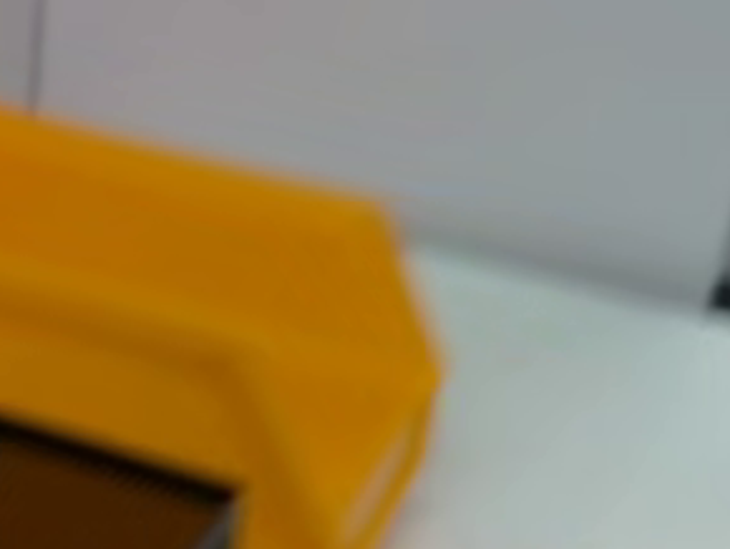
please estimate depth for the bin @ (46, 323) Roughly 44.2 cm
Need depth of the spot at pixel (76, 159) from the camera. Roughly 56.0 cm
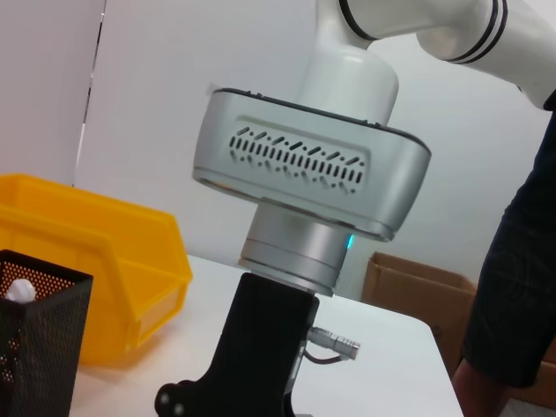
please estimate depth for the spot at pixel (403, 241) Roughly 282.9 cm
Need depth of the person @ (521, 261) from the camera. Roughly 116.3 cm
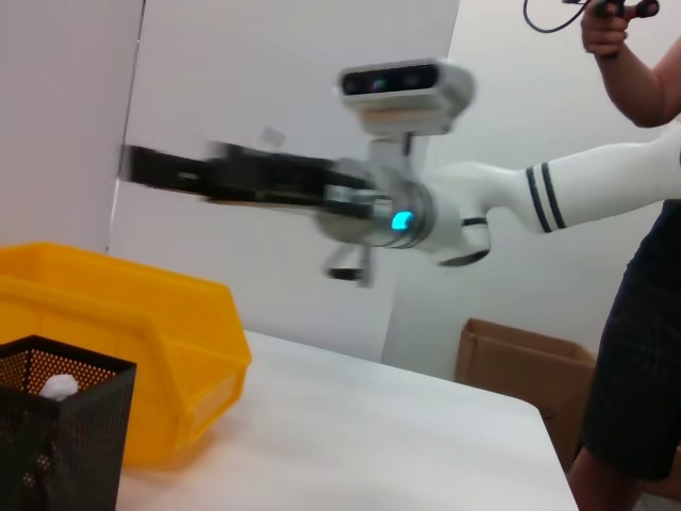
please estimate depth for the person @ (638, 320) Roughly 118.0 cm
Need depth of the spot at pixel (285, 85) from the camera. Roughly 83.2 cm
